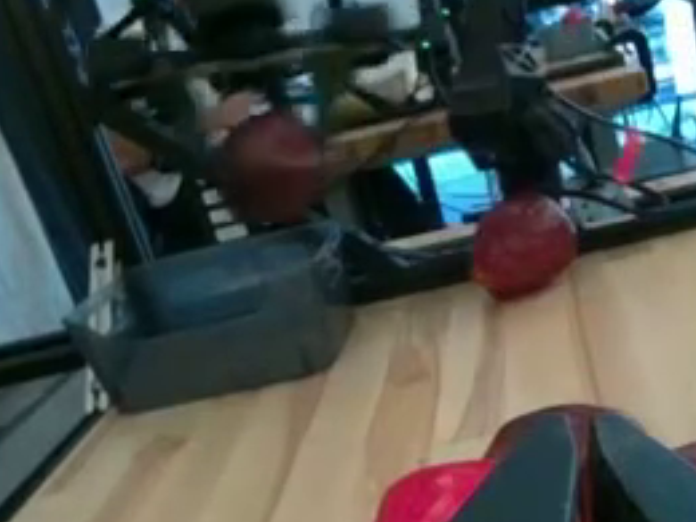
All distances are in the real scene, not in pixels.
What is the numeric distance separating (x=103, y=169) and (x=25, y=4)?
5.37 inches

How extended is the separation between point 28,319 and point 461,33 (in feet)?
9.41

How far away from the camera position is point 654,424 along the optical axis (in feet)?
1.45

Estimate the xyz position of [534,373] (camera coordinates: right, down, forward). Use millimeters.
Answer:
(120, 72, 546)

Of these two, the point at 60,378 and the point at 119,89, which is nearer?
the point at 119,89

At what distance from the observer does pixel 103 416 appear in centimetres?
71.2

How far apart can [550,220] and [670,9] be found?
3517 millimetres

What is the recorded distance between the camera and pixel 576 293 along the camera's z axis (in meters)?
0.66

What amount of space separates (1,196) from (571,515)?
3467 mm

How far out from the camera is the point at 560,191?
739 mm

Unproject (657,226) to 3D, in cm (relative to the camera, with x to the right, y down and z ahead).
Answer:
(27.0, -3.2, 72.7)

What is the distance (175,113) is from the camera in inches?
23.43

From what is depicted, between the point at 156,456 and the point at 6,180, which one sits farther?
the point at 6,180

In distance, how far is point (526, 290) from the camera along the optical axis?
0.69 metres

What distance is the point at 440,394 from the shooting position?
56.5 cm

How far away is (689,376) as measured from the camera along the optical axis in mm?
481

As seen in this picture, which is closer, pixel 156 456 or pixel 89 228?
pixel 156 456

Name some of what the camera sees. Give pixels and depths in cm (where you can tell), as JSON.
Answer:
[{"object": "dark basket", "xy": [210, 319]}, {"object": "apple", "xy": [274, 164], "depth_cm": 60.8}]
